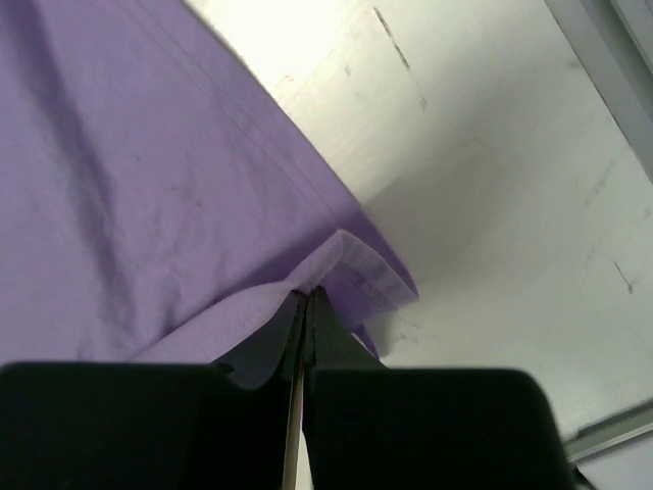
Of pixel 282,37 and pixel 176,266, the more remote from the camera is pixel 176,266.
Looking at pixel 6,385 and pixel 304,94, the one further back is pixel 304,94.
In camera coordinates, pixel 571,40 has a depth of 16.3 centimetres.
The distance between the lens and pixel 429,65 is 17.2 centimetres.
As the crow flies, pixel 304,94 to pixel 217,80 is 4.0 centimetres.
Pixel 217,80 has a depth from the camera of 18.2 centimetres.
